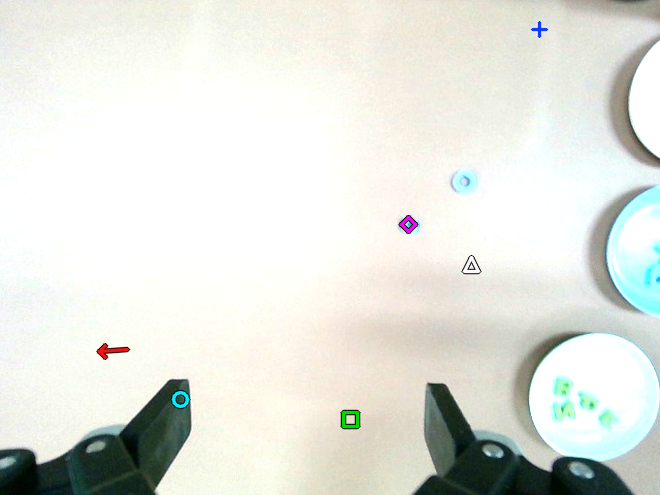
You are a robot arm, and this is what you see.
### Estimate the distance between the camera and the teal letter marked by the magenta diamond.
I'd say 61.0 cm.

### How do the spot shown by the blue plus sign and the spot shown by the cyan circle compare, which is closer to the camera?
Looks like the spot shown by the cyan circle.

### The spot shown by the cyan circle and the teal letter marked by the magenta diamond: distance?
Straight line: 50.6 cm.

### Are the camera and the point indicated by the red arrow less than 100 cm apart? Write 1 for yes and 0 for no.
1

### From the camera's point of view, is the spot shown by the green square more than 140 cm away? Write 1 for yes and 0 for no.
0

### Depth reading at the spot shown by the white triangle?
I'd estimate 61.7 cm.

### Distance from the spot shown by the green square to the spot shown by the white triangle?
My estimate is 31.1 cm.

